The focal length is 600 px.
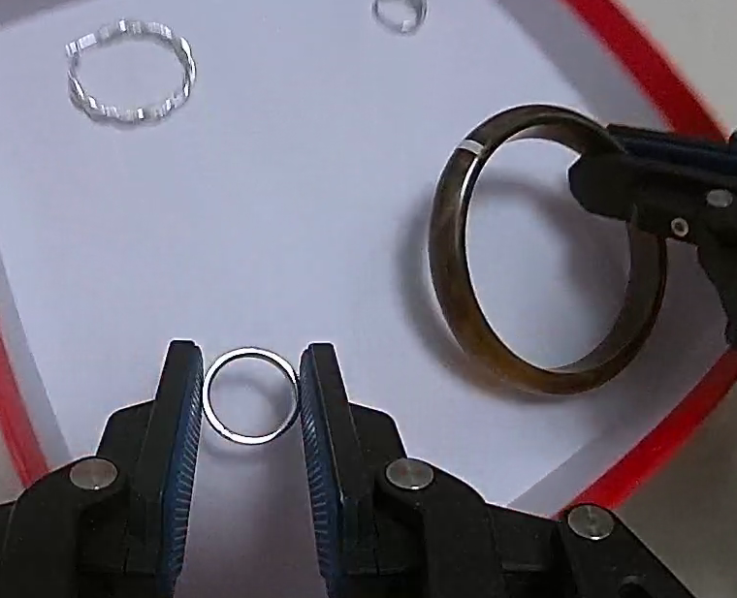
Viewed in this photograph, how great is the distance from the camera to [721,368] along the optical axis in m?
0.147

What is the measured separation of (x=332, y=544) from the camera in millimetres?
77

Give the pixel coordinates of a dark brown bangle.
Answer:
(460,274)

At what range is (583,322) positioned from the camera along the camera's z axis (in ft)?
0.567

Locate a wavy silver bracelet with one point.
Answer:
[131,80]

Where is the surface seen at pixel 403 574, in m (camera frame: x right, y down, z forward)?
(0.006, 0.035, 0.070)

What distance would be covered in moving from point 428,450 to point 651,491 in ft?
0.252

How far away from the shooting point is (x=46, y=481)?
0.070m

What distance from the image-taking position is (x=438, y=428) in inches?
5.95

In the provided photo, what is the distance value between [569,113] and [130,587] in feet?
0.474

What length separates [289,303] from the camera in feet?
0.499

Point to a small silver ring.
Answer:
(399, 7)

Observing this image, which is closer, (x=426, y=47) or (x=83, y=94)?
(x=83, y=94)

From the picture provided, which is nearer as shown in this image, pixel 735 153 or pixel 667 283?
pixel 735 153

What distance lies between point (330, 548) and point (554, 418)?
0.099m

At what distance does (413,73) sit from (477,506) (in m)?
0.153

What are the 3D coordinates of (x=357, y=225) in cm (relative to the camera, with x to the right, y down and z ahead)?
(-0.3, -2.0, 16.5)

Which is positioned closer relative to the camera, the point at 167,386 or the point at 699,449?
the point at 167,386

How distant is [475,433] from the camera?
153 millimetres

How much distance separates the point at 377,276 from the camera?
0.529 feet
